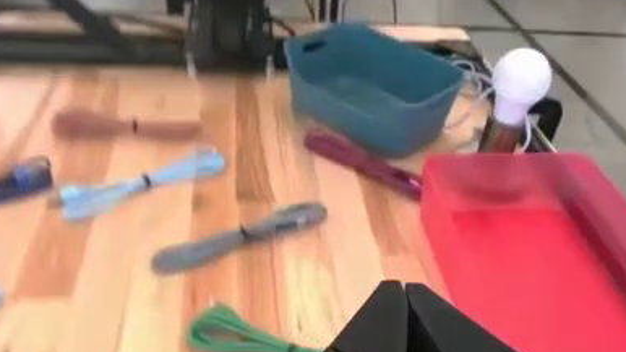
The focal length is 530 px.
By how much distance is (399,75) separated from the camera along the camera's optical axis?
2.300ft

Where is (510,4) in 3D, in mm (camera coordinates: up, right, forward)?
(1246, 1437, 3822)

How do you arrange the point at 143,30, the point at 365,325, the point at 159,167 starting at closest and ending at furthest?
1. the point at 365,325
2. the point at 159,167
3. the point at 143,30

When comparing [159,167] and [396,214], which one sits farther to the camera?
[159,167]

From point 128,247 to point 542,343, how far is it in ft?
1.205

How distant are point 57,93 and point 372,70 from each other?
399mm

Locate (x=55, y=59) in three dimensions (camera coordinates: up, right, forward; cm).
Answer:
(15.2, -33.7, 73.4)

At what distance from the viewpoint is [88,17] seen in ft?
2.312

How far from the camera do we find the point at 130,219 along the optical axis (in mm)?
510

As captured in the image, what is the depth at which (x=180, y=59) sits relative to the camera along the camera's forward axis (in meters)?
0.749

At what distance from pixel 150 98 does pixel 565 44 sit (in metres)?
3.282

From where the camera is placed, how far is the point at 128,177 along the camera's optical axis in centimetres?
55.9

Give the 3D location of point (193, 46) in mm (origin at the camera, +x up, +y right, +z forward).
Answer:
(174, -159, 744)

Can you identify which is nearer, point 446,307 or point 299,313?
point 446,307

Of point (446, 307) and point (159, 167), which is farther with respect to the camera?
point (159, 167)

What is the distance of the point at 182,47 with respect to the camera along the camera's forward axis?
0.765 m

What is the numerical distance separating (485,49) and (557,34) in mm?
658

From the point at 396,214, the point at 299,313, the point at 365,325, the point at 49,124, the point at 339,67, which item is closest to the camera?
the point at 365,325

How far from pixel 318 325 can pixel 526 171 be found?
0.897 feet

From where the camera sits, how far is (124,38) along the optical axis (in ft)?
2.402

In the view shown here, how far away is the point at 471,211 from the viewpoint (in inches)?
21.52

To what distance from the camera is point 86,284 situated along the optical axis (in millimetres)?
445

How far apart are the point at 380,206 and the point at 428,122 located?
12.2 cm
